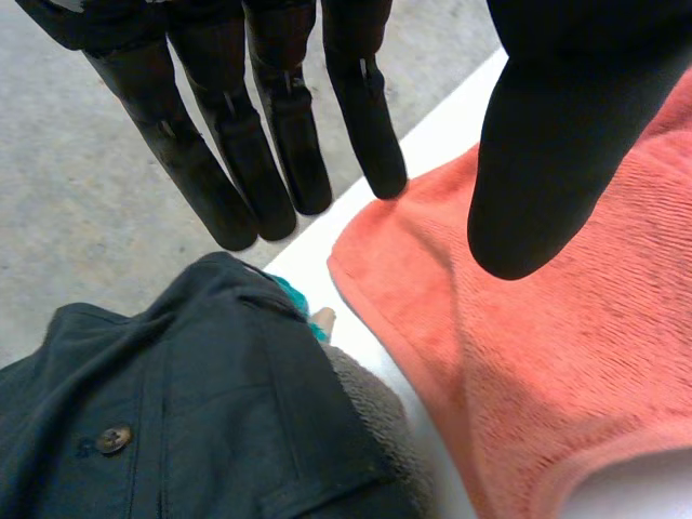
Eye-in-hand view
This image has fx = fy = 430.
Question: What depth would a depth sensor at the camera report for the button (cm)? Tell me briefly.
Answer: 19.8 cm from the camera.

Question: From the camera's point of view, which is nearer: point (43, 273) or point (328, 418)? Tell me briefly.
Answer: Closer: point (328, 418)

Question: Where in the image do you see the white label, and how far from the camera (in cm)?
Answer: I can't tell, because I don't see any white label.

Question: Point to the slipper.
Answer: I don't see any slipper in this image.

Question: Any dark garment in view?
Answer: Yes

